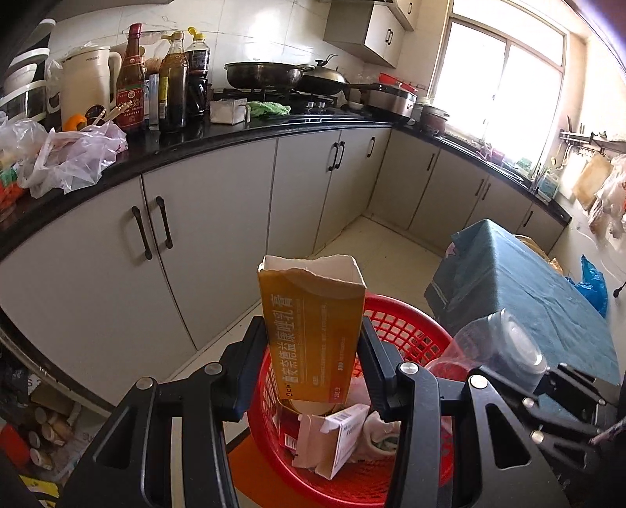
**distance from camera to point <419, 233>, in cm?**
163.7

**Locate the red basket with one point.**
<410, 336>

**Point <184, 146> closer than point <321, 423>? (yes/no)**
No

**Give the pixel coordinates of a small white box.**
<344, 434>

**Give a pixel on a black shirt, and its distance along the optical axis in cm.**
Not found

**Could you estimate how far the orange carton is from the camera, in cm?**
10.2

